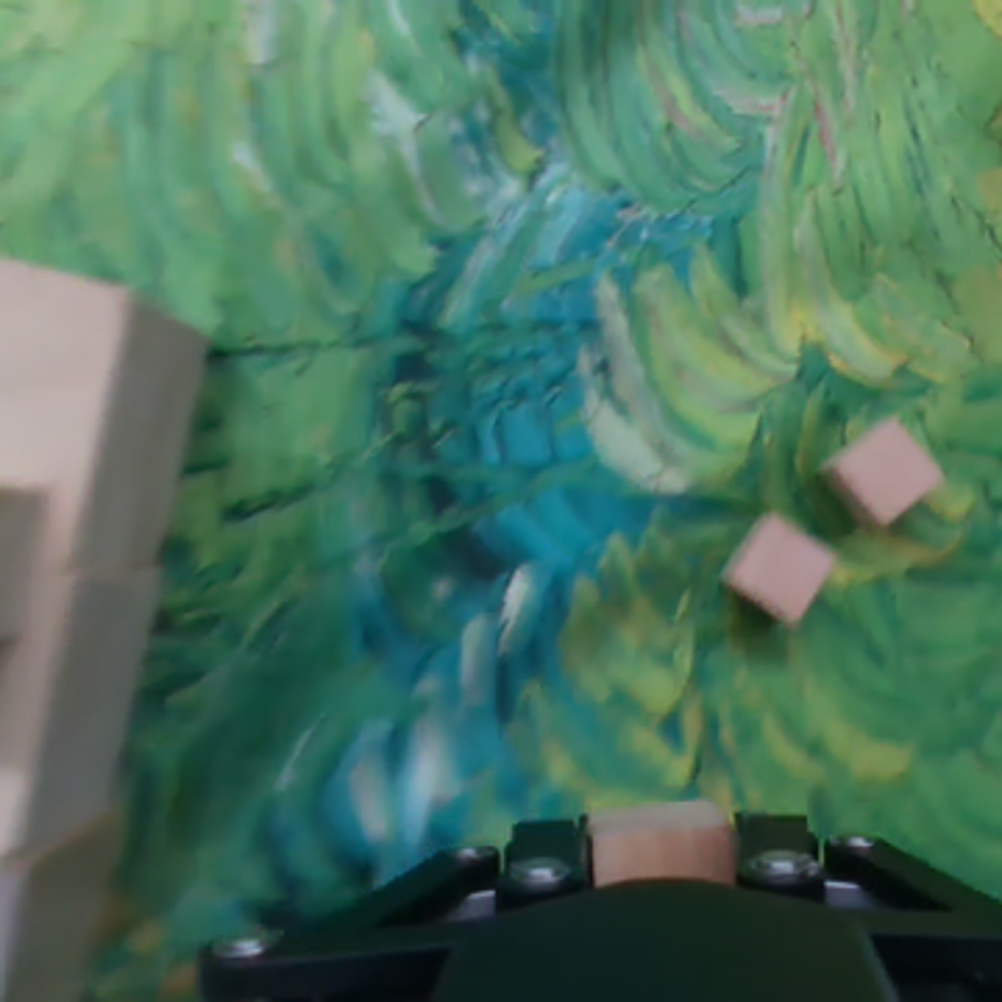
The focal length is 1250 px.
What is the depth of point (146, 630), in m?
0.30
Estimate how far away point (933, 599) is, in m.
0.33
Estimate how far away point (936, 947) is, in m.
0.14
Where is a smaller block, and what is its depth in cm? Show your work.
Pixel: (780, 566)
Edges: (743, 545), (816, 592)
Span in the image = √((816 - 743)² + (592 - 545)²) = 87 px
Real span ≈ 2.1 cm
Distance = focal length · real span / span in the image = 1250 · 2.1 / 87 = 30.2 cm
